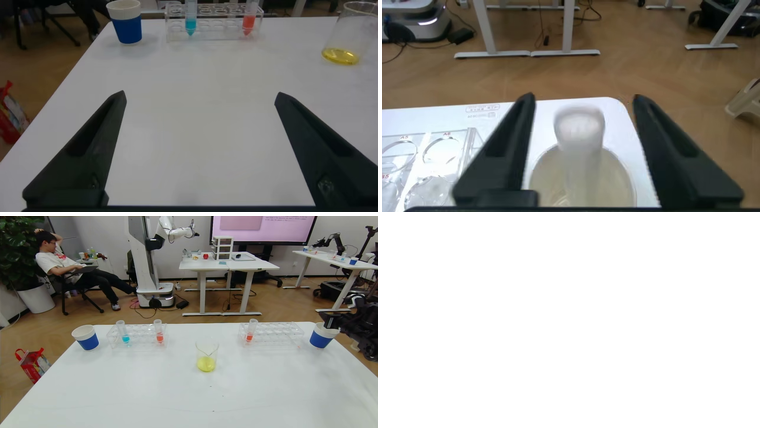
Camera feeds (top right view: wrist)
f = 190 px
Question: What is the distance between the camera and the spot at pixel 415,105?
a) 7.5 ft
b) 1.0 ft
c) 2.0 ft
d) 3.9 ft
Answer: d)

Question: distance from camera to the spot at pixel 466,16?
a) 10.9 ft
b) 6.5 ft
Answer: b)

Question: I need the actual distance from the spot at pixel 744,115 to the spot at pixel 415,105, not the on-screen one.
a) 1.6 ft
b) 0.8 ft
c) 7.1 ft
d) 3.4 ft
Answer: c)

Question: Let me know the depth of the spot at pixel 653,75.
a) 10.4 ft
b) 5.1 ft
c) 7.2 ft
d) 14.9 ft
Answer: b)

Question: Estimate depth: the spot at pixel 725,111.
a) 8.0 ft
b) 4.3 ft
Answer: b)

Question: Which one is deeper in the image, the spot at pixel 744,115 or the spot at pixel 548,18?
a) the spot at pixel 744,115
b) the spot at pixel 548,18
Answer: b)

